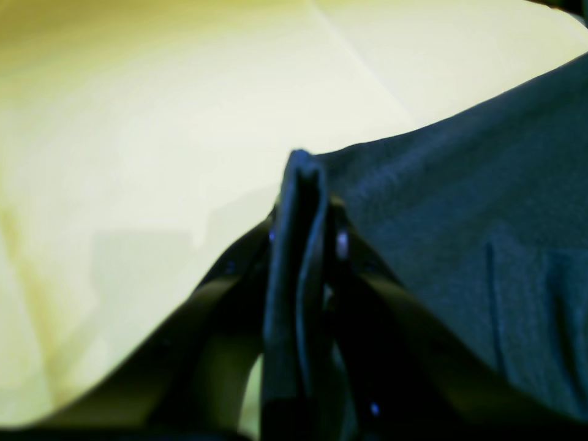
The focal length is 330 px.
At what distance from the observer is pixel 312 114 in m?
0.197

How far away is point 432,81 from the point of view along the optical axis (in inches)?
8.55

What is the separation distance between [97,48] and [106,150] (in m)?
0.074

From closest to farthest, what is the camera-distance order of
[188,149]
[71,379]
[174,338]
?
1. [174,338]
2. [71,379]
3. [188,149]

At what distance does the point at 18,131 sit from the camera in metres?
0.172

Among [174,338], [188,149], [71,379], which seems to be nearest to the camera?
[174,338]

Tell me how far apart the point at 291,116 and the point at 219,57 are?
0.060 m

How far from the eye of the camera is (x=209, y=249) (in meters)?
0.159

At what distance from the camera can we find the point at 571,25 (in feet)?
0.820

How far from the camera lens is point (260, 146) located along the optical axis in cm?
18.5

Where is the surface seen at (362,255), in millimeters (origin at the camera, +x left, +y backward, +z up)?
(-19, -89, -9)

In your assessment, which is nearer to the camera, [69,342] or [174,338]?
[174,338]

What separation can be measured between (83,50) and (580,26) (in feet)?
1.159

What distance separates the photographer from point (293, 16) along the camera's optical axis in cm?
22.5

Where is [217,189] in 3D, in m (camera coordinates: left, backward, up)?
(0.039, -0.172, 0.016)

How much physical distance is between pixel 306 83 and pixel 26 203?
0.160 metres

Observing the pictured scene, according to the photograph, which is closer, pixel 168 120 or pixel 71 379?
pixel 71 379

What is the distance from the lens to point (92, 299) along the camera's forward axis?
0.471 feet

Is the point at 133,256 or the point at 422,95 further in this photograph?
the point at 422,95

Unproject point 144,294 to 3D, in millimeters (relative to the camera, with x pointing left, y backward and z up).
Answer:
(65, -147, -33)

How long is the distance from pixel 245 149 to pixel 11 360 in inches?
5.36

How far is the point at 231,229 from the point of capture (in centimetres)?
16.4

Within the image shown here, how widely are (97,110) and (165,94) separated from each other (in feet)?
0.120
